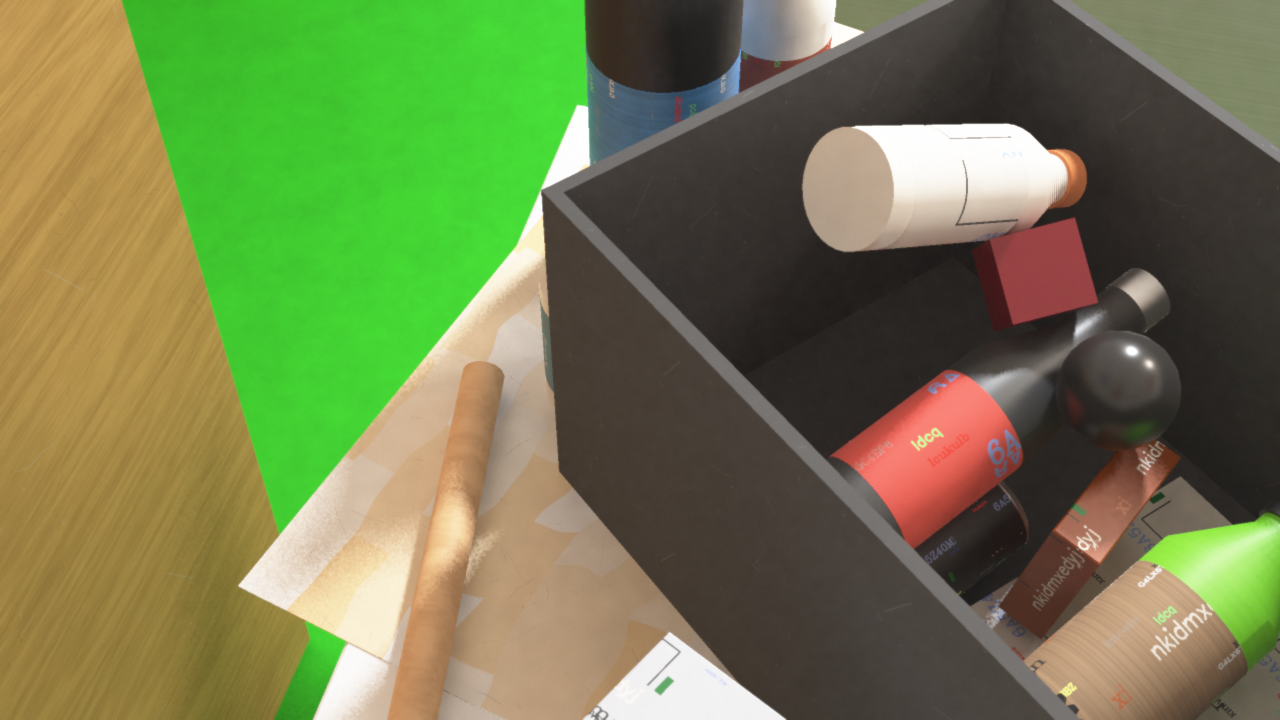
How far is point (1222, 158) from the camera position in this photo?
812 mm

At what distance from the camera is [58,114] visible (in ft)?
3.748

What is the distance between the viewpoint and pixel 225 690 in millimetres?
1654

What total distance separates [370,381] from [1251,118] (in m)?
1.146

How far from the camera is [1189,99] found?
32.00 inches

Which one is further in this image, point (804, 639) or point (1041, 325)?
point (1041, 325)

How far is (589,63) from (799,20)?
0.132 metres

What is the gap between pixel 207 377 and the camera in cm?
146.6

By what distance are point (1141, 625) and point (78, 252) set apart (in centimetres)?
80.7

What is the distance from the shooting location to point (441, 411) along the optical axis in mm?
967

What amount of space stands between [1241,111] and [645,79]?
0.685 meters

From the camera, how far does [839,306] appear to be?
3.270ft

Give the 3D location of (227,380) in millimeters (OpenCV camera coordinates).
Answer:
(-374, 19, 1510)

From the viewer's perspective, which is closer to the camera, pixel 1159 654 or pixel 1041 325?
pixel 1159 654

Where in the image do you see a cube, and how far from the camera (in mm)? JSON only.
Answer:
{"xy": [1034, 274], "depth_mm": 805}

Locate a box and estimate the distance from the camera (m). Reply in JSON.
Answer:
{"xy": [1087, 535], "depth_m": 0.779}

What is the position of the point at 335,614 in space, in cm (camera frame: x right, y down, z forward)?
(-16.1, 13.4, 88.0)

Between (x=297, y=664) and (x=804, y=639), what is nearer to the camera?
(x=804, y=639)

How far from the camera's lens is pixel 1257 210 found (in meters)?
0.809
